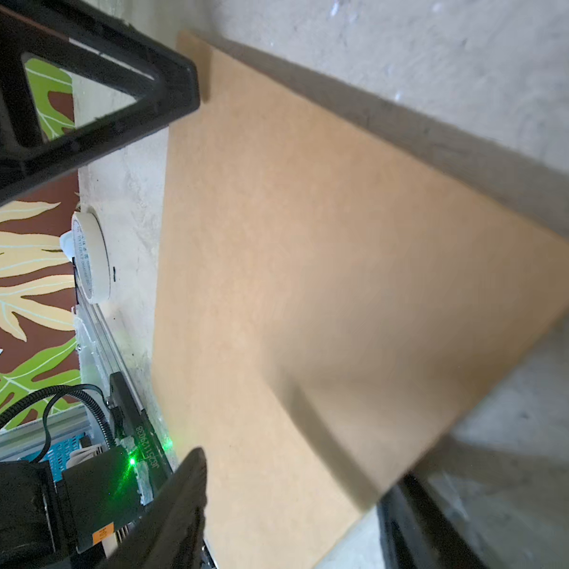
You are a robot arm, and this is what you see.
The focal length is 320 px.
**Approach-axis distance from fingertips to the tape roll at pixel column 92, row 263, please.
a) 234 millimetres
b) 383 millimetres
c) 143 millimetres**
a)

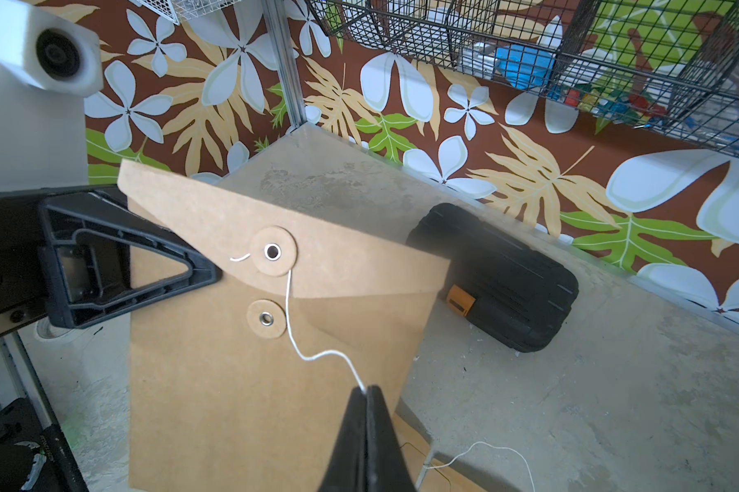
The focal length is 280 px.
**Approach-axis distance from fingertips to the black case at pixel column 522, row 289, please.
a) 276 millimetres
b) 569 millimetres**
a)

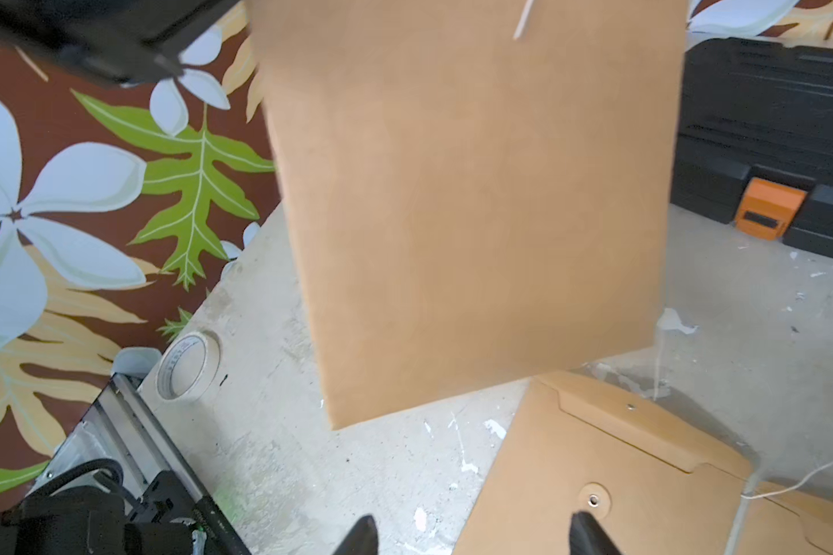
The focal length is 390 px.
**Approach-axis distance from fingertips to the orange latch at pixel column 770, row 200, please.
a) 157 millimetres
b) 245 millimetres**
b)

